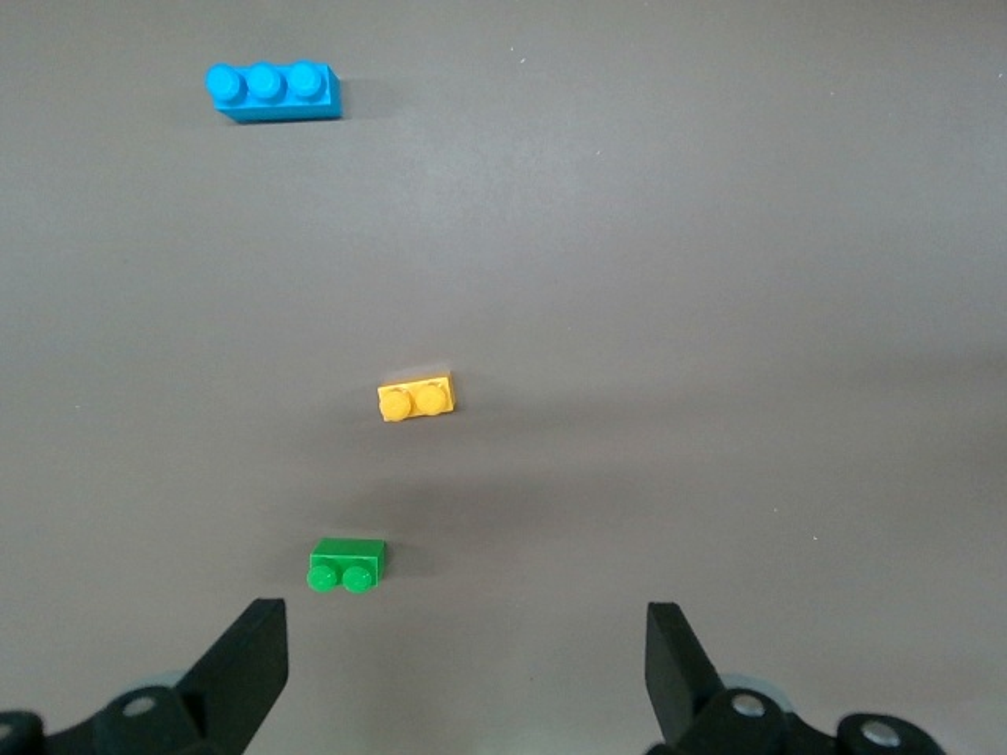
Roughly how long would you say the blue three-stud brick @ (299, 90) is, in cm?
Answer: about 9.9 cm
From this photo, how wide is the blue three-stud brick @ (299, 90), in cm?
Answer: about 4.4 cm
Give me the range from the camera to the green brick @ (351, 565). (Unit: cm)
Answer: about 56.0 cm
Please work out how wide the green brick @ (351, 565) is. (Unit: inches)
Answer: about 2.6 in
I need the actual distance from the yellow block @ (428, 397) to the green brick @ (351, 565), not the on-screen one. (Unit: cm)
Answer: about 17.5 cm
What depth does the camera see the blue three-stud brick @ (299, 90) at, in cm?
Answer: about 48.1 cm
